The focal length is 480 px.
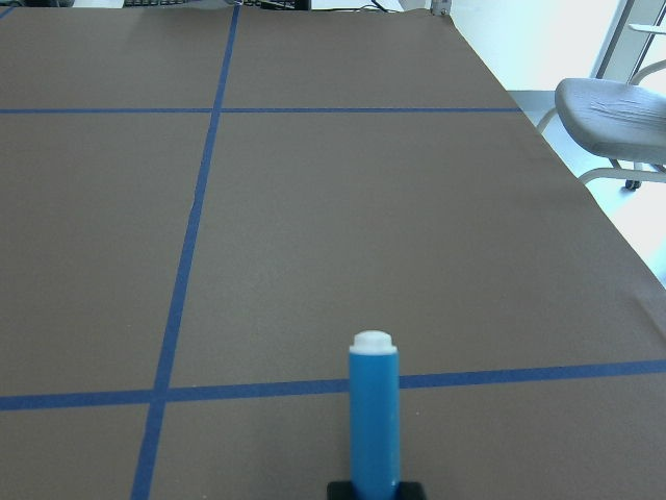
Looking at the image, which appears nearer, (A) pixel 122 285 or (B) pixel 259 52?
(A) pixel 122 285

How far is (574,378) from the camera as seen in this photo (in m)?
0.340

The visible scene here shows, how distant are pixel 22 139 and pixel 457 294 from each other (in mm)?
508

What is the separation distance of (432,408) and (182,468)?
0.529ft

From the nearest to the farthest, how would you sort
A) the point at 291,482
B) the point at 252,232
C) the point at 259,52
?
the point at 291,482
the point at 252,232
the point at 259,52

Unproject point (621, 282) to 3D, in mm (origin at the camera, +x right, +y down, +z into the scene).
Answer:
(248, 30, 413)

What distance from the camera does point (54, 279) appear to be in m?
0.390

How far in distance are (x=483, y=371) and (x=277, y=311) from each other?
0.159 meters

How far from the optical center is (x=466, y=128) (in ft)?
1.987

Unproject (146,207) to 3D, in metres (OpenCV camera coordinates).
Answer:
(-0.181, -0.039, 0.464)

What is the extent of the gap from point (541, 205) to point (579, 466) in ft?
0.889

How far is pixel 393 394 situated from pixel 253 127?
44.9 cm

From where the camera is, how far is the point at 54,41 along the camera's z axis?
0.766 m

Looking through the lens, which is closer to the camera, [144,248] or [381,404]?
[381,404]

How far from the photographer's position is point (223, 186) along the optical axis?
19.50 inches

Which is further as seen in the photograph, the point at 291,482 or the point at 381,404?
the point at 291,482

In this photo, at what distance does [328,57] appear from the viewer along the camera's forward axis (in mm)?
760

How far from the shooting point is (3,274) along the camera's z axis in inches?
15.42

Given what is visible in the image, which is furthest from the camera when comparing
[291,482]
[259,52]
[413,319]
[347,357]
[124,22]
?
[124,22]

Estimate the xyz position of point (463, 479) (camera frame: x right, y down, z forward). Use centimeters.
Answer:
(7.8, 13.8, 28.7)

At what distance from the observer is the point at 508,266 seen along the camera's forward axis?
0.423m

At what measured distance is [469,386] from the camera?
0.333 m

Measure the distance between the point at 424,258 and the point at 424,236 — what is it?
3.0 cm
